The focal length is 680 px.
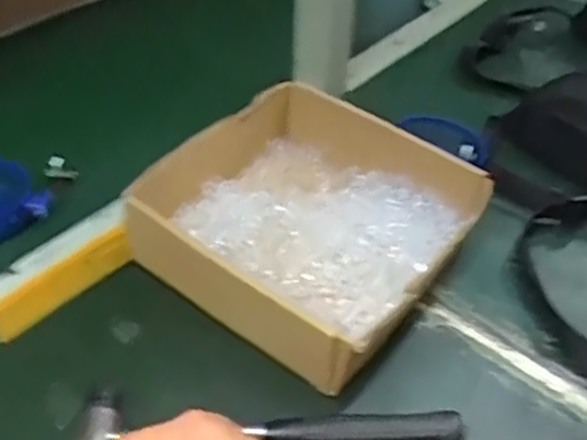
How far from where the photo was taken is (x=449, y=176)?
53.7cm

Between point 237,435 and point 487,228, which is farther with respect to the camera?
point 487,228

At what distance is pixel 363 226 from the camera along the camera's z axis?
532mm

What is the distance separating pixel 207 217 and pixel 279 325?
0.14 m

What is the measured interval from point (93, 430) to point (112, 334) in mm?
90

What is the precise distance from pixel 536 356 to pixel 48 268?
1.180ft

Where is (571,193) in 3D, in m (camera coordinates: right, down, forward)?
(0.238, -0.023, 0.580)

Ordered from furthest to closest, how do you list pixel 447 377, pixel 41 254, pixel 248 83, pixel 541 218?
pixel 248 83, pixel 541 218, pixel 41 254, pixel 447 377

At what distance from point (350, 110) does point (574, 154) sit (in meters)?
0.21

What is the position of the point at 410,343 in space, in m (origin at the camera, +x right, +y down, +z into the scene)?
(0.085, 0.089, 0.493)

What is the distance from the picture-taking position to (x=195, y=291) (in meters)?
0.48

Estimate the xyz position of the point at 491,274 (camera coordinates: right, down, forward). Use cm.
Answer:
(15.7, 4.3, 54.1)

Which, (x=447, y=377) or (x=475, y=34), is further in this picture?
(x=475, y=34)

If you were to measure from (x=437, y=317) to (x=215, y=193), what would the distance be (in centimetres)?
20.0

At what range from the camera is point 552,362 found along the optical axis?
0.48 meters

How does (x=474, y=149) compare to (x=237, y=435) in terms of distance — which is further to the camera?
(x=474, y=149)

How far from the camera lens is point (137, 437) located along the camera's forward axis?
0.35 meters

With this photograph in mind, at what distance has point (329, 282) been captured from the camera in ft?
1.64

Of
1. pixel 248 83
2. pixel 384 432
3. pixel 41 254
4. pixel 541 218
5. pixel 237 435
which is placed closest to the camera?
pixel 237 435

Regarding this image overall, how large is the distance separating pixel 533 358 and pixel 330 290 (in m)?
0.15

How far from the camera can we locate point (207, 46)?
27.33 inches

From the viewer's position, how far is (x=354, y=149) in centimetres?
58.9

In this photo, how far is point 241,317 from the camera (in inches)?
18.20
